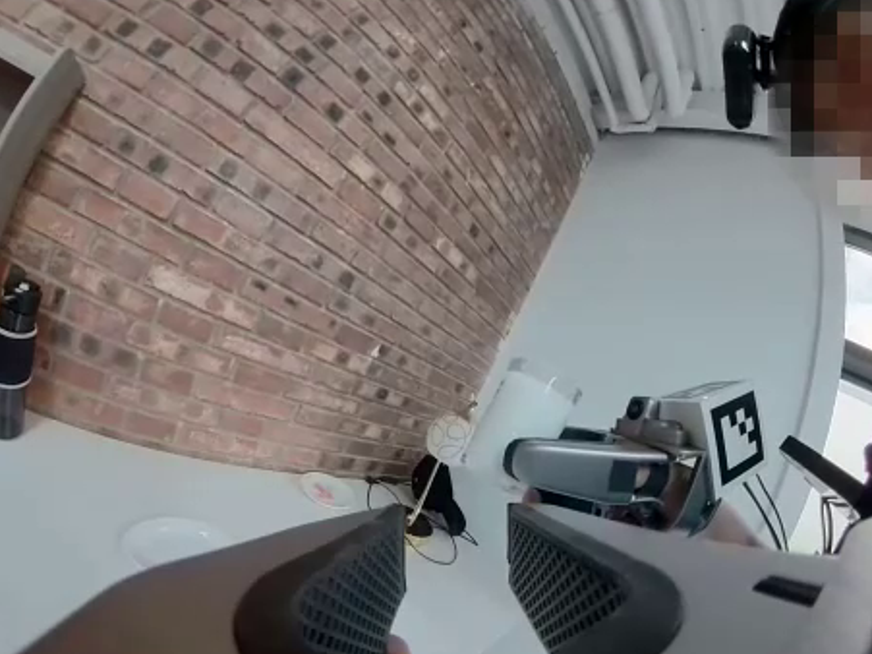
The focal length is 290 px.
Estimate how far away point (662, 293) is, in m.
0.916
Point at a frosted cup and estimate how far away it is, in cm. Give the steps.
Location: (532, 403)
Edge pixels: (491, 477), (549, 372)
Size in pixels = √((549 − 491)² + (477 − 372)²) = 120 px
True size ≈ 7.6 cm
Distance = focal length × true size / size in pixels = 290 × 7.6 / 120 = 18.4 cm
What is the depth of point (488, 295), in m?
1.035
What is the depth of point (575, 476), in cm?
15.1
